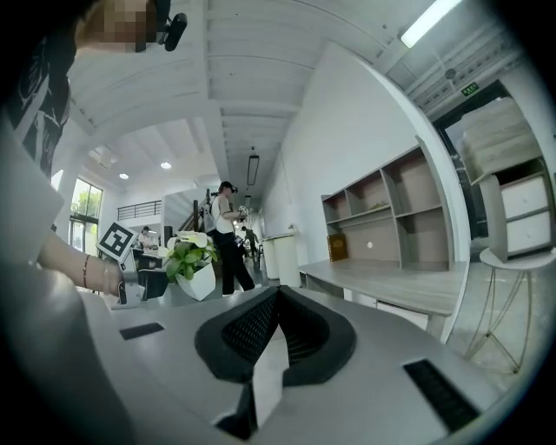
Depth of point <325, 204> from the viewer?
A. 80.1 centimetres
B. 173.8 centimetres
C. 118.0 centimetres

C

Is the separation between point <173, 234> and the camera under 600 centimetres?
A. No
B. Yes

B

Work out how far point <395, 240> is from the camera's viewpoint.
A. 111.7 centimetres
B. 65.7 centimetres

B

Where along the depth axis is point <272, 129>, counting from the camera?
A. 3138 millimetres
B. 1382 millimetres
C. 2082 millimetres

C

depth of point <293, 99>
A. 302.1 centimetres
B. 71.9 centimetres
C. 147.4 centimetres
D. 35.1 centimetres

C

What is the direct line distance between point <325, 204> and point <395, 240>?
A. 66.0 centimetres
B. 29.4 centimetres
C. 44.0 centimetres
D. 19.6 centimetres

A

